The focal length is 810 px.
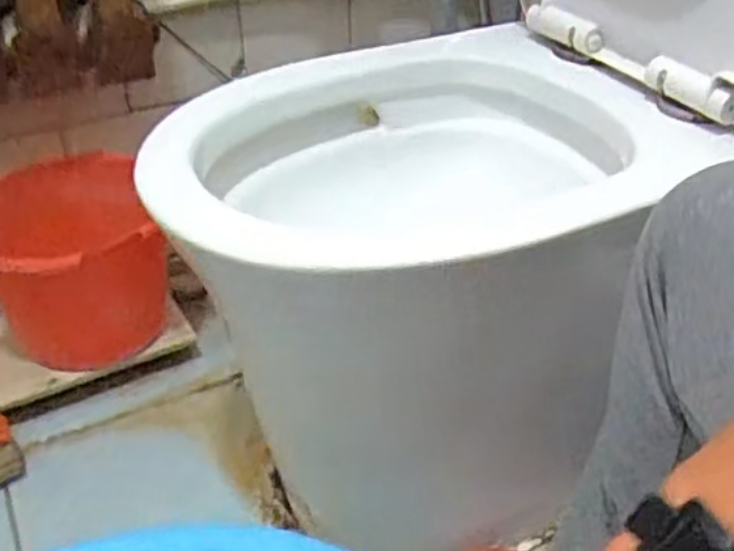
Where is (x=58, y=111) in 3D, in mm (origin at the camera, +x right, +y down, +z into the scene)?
(-338, -185, 959)

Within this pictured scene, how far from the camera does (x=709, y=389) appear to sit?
1.344 ft

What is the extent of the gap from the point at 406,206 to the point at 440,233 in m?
0.045

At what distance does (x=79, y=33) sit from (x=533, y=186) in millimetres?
501

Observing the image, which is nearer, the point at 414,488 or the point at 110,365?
the point at 414,488

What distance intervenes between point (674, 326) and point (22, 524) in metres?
0.706

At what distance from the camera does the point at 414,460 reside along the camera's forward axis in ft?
2.216

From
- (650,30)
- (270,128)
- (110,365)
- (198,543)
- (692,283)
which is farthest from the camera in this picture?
(110,365)

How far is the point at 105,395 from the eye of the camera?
0.950 meters

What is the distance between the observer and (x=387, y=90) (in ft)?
2.594

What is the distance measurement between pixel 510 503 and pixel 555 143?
349 mm

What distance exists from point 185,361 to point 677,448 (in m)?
0.660

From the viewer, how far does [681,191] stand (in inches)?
17.37

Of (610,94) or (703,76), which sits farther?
(610,94)

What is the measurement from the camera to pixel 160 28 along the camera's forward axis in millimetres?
967

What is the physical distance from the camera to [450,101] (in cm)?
80.7

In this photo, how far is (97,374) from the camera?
0.955m

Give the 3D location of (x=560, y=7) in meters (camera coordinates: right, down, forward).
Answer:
(0.193, -0.266, 0.773)

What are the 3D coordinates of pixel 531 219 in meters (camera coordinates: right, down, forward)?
(0.170, -0.057, 0.812)

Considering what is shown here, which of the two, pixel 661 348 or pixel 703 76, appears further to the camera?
pixel 703 76

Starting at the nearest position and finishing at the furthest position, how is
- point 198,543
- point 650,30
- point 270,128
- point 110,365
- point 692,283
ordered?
point 692,283 → point 198,543 → point 650,30 → point 270,128 → point 110,365

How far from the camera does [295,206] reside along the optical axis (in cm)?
78.9

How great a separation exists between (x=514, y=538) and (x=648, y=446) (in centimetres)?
33.7
